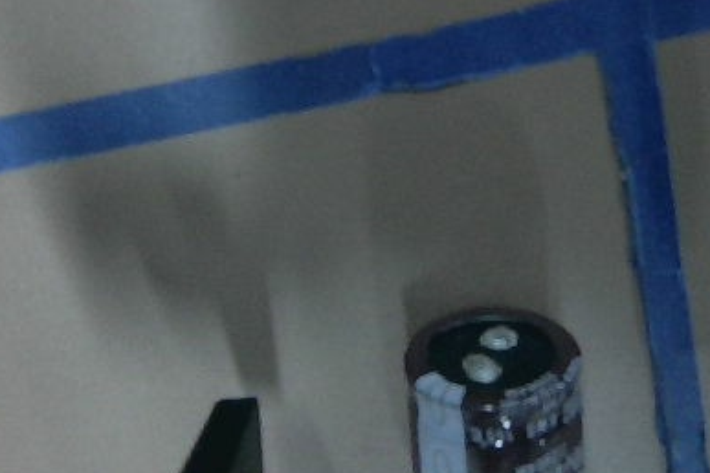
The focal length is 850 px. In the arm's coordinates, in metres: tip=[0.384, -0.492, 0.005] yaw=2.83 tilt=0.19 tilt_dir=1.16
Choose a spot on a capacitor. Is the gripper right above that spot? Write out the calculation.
Capacitor: at (492, 371)
Going straight down, the gripper lands at: (487, 422)
Gap right in the image ≈ 0.000 m
Gap up in the image ≈ 0.015 m
Image right, in the arm's axes = (cos(yaw), sin(yaw)) = (cos(2.83), sin(2.83)) = (-0.952, 0.307)
Image up, in the arm's axes = (-sin(yaw), cos(yaw)) = (-0.307, -0.952)
Move = gap right × image right + gap up × image up = 0.000 × (-0.952, 0.307) + 0.015 × (-0.307, -0.952) = (-0.005, -0.014) m
Target = tip + move = (0.384, -0.492) + (-0.005, -0.014) = (0.379, -0.506) m
Distance to move = √((-0.005)² + (-0.014)²) = 0.015 m
Lined up (within 0.02 m)? 0.015 < 0.02, so yes
